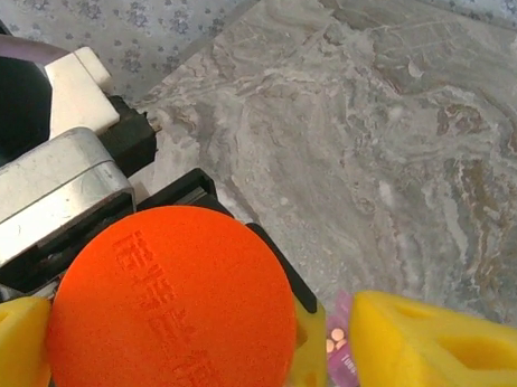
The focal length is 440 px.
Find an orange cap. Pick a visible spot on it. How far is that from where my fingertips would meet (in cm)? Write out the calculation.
Where the fingertips would meet: pixel (202, 314), depth ~ 9.3 cm
Orange cap: pixel (171, 324), depth ~ 8.5 cm
Forward = object depth - fingertip depth = 8.5 - 9.3 = -0.8 cm
Right of the fingertips ~ -0.6 cm
Down from the fingertips ~ -0.1 cm
Straight-line distance = sqrt(forward**2 + right**2 + down**2) = sqrt((-0.8)**2 + (-0.6)**2 + (-0.1)**2) = 1.0 cm
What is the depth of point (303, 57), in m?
0.654
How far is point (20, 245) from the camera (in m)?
0.104
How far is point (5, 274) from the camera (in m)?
0.106
